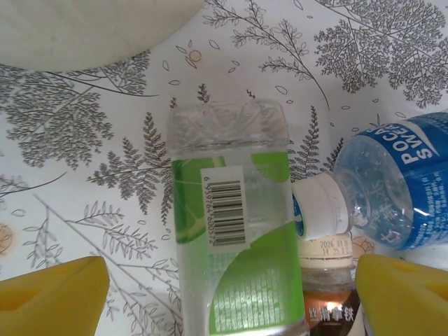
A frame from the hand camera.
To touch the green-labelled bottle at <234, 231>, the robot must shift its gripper 0.1 in right, 0.0 in up and 0.7 in forward.
